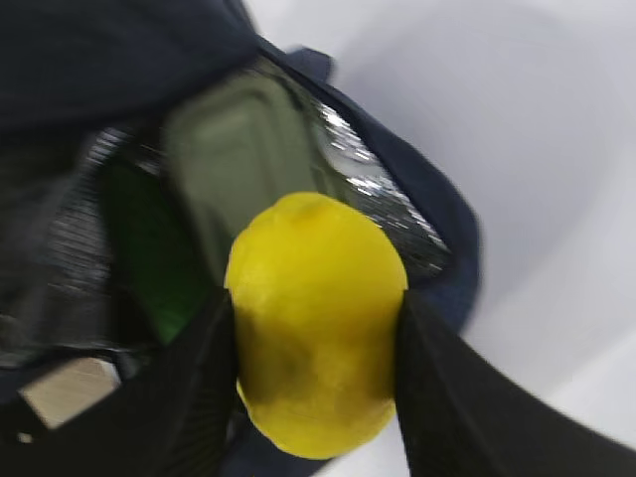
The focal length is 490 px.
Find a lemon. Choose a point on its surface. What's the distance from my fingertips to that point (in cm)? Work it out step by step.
Where the fingertips would meet: pixel (315, 322), depth ≈ 12.1 cm
Lemon: pixel (316, 318), depth ≈ 10.2 cm
Ahead = object depth - fingertip depth = 10.2 - 12.1 = -1.9 cm
Right of the fingertips ≈ 0.0 cm
Down from the fingertips ≈ -0.5 cm
Distance = sqrt(ahead^2 + right^2 + down^2) = sqrt((-1.9)^2 + 0.0^2 + (-0.5)^2) = 2.0 cm
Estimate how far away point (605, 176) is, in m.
0.282
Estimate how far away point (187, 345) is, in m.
0.090
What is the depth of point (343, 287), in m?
0.103
